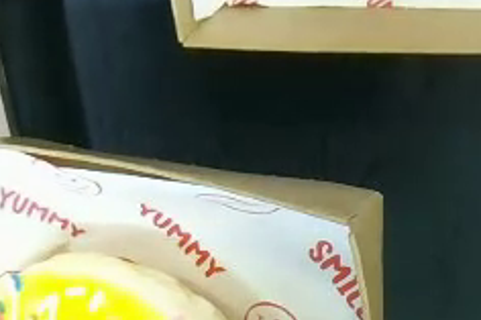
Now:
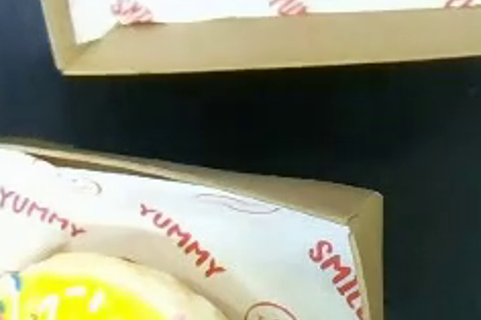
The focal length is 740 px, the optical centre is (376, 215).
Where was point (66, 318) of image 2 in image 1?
moved
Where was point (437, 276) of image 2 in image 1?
[474, 232]
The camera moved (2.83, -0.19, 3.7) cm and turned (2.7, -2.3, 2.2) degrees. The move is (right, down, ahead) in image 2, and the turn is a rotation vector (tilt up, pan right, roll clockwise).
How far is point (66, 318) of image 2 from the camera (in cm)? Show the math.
Match in image 1: it moved, so can't triangulate
Estimated depth ≈ 14.8 cm
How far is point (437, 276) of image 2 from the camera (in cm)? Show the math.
Match in image 1: (474, 232)
Lens distortion: small
With the camera's turn undone = (474, 232) rotated by (-2.7, 2.3, -2.2) degrees = (506, 263)
Disparity in x = 506 − 437 = 69 px
Pixels from centre = 506 − 376 = 130 px
Depth = (focal length × move right − pixels from centre × move ahead) / disparity = (740 × 2.83 − 130 × 3.7) / 69 = (2094.2 − 481) / 69 = 1613.2 / 69 = 23.4 cm
